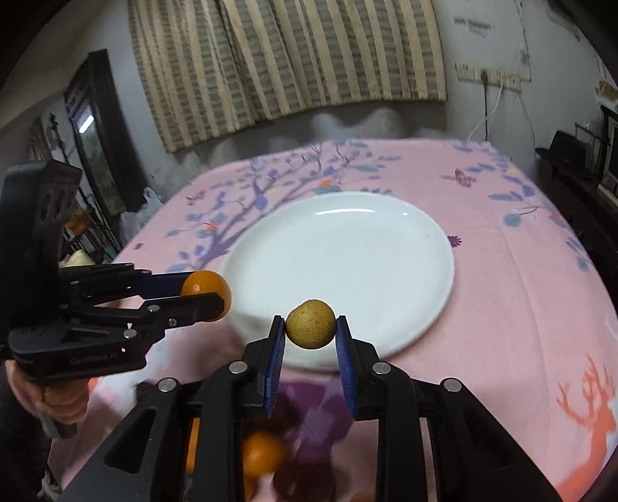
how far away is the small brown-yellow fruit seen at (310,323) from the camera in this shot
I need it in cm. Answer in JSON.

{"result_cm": 11.1}

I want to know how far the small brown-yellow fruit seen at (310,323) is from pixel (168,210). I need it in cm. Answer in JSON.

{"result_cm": 60.3}

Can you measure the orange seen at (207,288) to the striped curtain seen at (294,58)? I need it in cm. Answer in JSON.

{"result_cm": 101.5}

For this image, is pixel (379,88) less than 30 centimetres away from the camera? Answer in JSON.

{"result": false}

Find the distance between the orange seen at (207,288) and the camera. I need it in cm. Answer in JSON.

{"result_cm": 15.1}

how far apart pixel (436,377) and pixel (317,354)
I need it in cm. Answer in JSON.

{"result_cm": 10.2}

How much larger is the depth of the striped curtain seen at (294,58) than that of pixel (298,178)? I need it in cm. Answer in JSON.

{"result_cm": 23.2}

